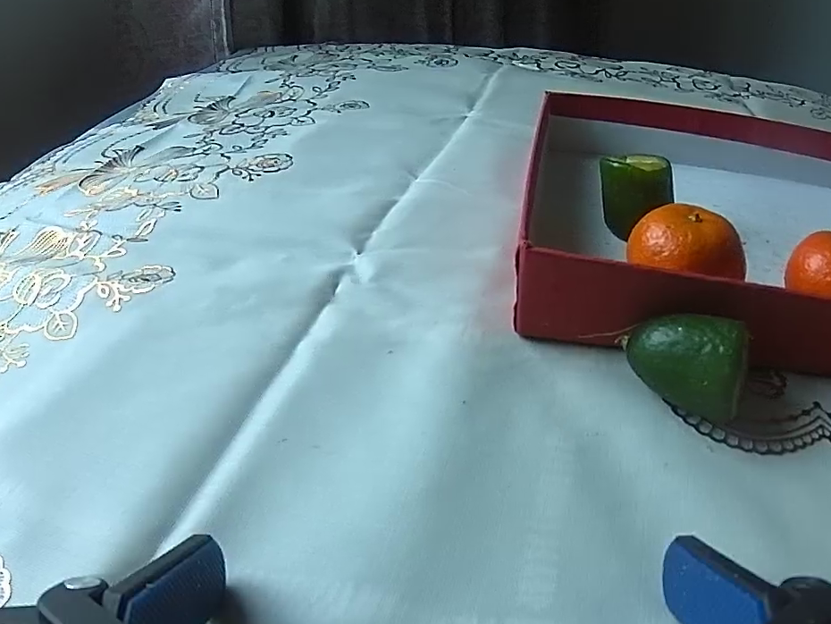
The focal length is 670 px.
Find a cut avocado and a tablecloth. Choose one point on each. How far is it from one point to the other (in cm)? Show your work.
Cut avocado: pixel (692, 362), depth ≈ 18.4 cm
Tablecloth: pixel (285, 398), depth ≈ 20.0 cm
Difference in the image plane ≈ 12.1 cm
Depth difference = 20.0 − 18.4 = 1.6 cm
Distance = √(difference in the image plane² + depth difference²) = √(12.1² + 1.6²) = 12.2 cm
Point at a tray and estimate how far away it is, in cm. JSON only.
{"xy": [820, 344], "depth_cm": 19.6}
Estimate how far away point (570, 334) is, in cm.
21.8
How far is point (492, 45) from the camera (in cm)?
91.5
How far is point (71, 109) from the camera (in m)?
0.666
